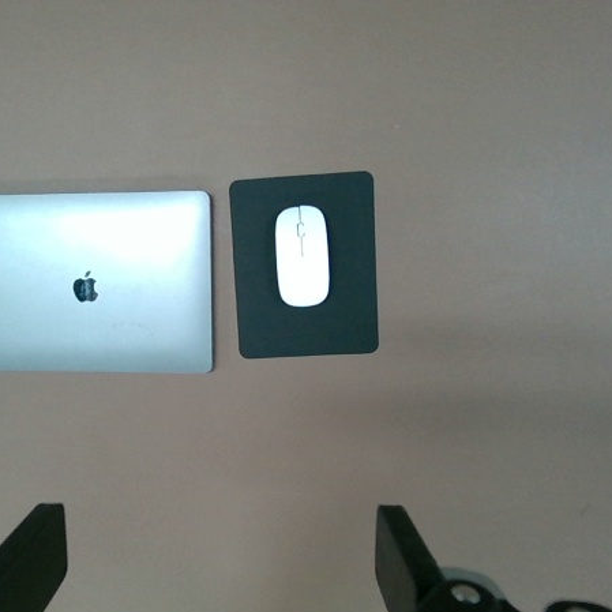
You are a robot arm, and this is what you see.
Operator: Between the silver laptop and the white mouse, which one has the shorter length in reality?
Robot: The white mouse
Operator: Find the silver laptop in the image. Is the white mouse to the right or left of it?
Robot: Right
